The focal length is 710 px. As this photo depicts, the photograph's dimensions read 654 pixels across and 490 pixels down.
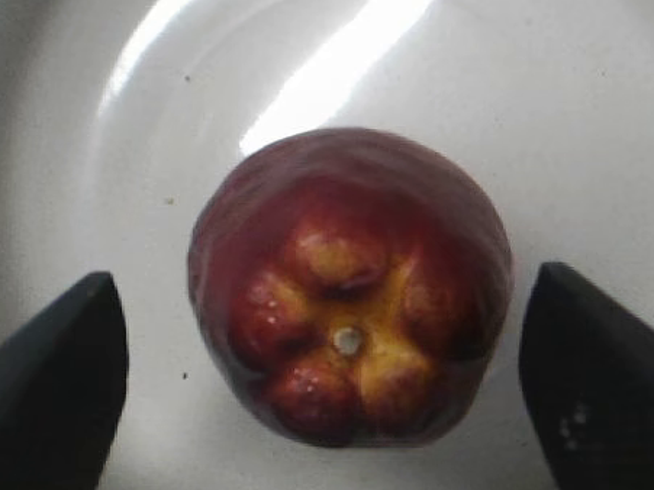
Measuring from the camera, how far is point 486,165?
171 mm

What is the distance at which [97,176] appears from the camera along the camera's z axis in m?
0.189

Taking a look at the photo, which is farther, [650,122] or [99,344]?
[650,122]

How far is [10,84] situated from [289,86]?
72 mm

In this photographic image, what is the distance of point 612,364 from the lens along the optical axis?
0.299ft

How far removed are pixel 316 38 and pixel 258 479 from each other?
11.6 centimetres

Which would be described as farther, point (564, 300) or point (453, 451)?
point (453, 451)

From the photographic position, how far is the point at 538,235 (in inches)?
6.79

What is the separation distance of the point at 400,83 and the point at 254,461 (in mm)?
106

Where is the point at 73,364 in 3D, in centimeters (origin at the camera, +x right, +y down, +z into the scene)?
(-3.4, 1.6, 10.0)

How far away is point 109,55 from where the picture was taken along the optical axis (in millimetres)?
182

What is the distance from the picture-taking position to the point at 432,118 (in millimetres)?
171

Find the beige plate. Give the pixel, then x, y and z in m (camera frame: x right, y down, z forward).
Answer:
[621,76], at (0.069, -0.039, 0.164)

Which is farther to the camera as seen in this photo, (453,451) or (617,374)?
(453,451)

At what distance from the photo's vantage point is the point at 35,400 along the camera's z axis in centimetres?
8.9

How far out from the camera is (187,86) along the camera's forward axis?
0.181 m

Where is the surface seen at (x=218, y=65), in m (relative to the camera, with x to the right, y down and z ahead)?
(-0.028, -0.045, 0.178)

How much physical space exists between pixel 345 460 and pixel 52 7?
0.459 ft
